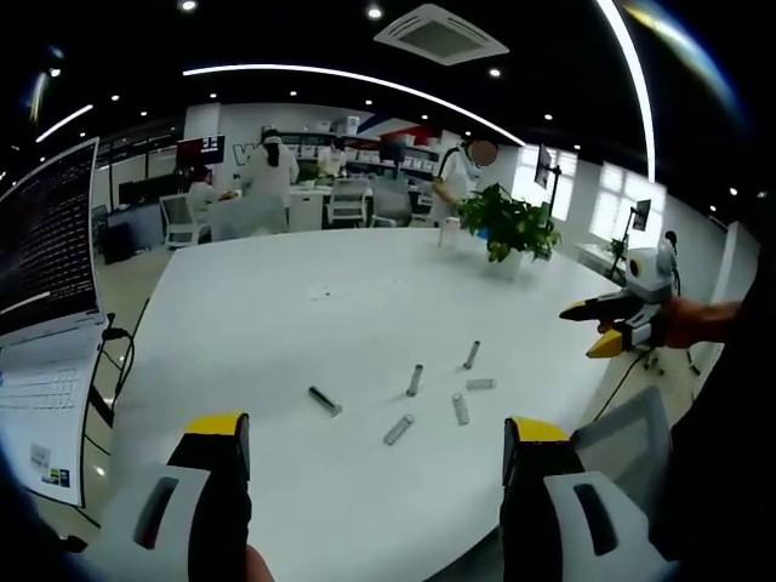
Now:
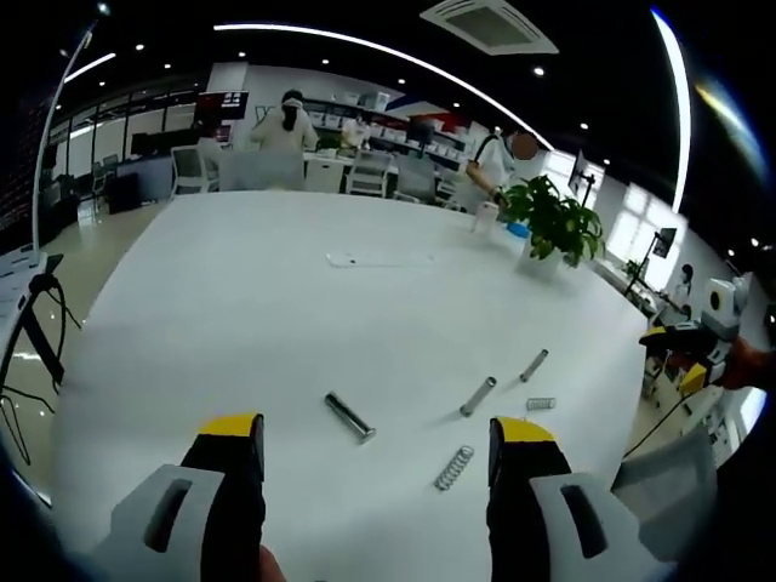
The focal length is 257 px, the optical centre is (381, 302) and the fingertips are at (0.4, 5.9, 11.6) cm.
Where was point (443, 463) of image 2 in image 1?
[390, 426]
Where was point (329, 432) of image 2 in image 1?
[309, 411]
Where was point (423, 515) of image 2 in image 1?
[375, 461]
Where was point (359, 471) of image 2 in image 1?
[330, 436]
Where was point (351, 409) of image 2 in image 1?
[326, 395]
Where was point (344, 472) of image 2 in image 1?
[319, 437]
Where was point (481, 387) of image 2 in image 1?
[415, 373]
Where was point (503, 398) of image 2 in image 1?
[445, 382]
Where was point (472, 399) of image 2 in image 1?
[412, 383]
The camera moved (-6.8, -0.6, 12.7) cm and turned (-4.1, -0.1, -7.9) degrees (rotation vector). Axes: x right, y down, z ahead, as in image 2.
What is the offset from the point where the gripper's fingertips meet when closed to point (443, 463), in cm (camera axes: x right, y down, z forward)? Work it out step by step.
In image 1: (390, 426)
Lens distortion: too large to triangulate
Depth by eye ≈ 20.5 cm
Right of the camera ≈ 5.8 cm
Down from the camera ≈ 15.4 cm
Offset = (right, down, depth) − fingertips = (5.8, 15.4, 20.5) − (0.4, 5.9, 11.6) = (5.4, 9.5, 8.9) cm
If I closed now, would that point be between the fingertips? no
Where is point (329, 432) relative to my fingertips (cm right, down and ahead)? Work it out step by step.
In image 1: (309, 411)
Lens distortion: large, but it mostly cancels out here
With the camera's turn undone = (309, 411) rotated by (4.1, 0.1, 7.9) degrees = (299, 379)
Disparity in y = 379 − 432 = -53 px
Pixels from centre = 379 − 302 = 77 px
Depth = (focal length × move down − pixels from centre × move ahead) / disparity = (257 × (-0.6) − 77 × 12.7) / (-53) = (-154.2 − 977.9) / (-53) = -1132.1 / (-53) = 21.4 cm
Right of the camera ≈ -4.9 cm
Down from the camera ≈ 12.1 cm
Offset = (right, down, depth) − fingertips = (-4.9, 12.1, 21.4) − (0.4, 5.9, 11.6) = (-5.3, 6.2, 9.8) cm
If I closed now, would that point be between the fingertips? no
